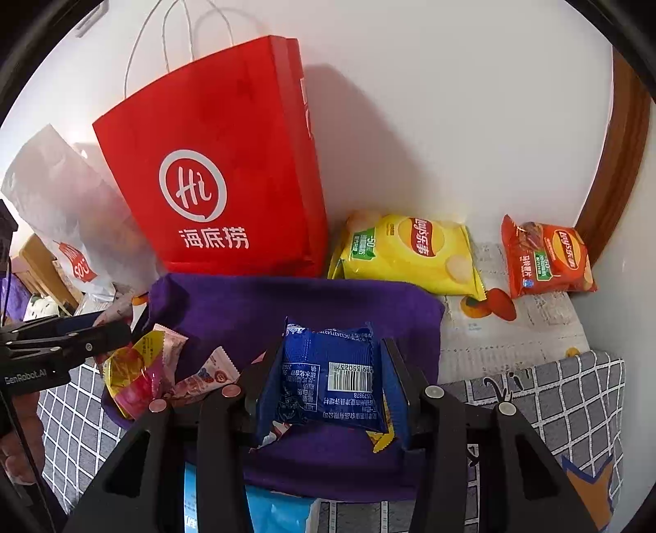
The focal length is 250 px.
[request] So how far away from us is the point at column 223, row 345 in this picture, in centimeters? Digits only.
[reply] 25.8
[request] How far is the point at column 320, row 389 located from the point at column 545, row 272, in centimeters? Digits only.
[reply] 33.8
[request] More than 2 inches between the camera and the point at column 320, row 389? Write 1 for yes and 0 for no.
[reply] 1
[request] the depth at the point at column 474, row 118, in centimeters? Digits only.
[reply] 22.1
